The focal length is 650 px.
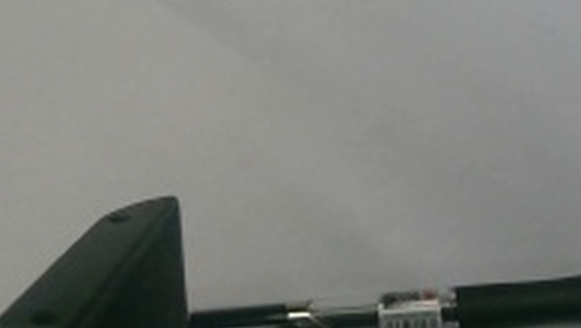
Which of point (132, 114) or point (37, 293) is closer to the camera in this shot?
point (37, 293)

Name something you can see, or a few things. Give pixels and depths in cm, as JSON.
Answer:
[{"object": "black pen", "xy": [403, 314], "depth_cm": 15.5}]

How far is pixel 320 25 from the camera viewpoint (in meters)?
0.199

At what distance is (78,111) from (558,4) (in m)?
0.147

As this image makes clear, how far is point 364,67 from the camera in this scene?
191 mm

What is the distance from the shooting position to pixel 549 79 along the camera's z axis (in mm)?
180

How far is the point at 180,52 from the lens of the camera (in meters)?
0.204

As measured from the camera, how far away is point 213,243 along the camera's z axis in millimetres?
179

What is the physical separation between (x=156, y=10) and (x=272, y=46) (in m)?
0.041

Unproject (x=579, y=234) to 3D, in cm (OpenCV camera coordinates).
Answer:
(7.5, 1.8, 16.3)

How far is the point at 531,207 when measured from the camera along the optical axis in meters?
0.168

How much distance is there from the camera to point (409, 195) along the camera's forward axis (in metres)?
0.175

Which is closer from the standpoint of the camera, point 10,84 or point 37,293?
point 37,293

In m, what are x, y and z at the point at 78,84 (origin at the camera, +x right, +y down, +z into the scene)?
(-0.065, -0.024, 0.206)

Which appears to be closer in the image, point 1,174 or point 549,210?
point 549,210

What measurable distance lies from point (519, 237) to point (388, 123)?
1.88 inches

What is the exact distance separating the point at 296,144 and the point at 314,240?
0.094 ft

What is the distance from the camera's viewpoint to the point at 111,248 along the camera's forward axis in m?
0.081
